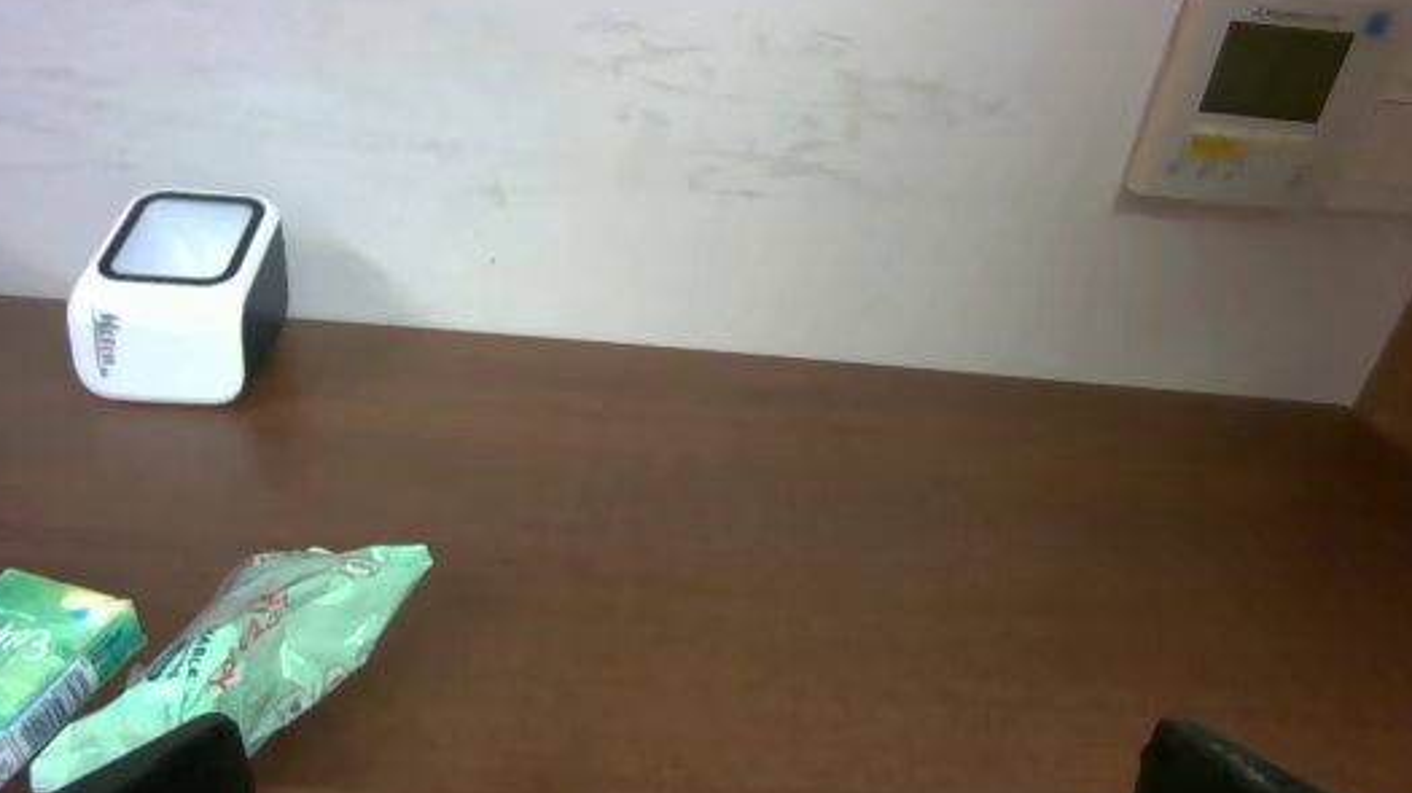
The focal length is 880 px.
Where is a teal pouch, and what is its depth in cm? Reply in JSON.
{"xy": [286, 633], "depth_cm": 28.9}
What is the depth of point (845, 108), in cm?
57.6
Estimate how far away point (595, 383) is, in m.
0.573
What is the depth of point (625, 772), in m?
0.300
